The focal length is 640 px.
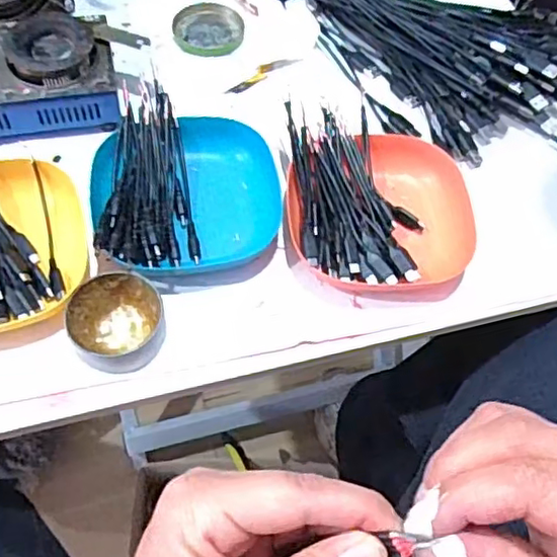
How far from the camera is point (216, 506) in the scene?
0.22 meters

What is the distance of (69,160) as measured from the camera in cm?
52.2

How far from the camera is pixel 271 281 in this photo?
18.52 inches

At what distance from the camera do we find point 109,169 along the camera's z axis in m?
0.48

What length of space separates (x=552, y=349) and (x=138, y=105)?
0.38 m

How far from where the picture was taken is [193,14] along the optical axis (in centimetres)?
60.6

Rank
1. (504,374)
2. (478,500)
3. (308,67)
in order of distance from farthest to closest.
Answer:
(308,67) > (504,374) > (478,500)

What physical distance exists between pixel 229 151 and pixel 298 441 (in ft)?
1.78

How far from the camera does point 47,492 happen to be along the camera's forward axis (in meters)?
0.88

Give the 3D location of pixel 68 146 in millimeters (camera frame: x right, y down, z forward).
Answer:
(-173, -109, 524)

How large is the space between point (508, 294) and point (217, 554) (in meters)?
0.33

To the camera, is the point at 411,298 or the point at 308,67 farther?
the point at 308,67

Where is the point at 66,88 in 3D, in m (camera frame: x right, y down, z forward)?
(-0.166, -0.149, 0.499)

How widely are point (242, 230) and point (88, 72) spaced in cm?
18.6

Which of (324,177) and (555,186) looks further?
(555,186)

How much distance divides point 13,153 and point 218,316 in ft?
0.65

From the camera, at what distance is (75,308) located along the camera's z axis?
42.8 centimetres

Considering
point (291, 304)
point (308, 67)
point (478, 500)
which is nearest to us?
point (478, 500)

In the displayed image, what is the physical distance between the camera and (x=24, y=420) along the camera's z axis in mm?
406

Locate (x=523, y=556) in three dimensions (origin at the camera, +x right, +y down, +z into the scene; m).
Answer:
(0.085, 0.097, 0.221)

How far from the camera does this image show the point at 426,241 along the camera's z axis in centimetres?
48.9

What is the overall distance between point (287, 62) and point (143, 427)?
514 mm

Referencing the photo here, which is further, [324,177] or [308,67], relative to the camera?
[308,67]
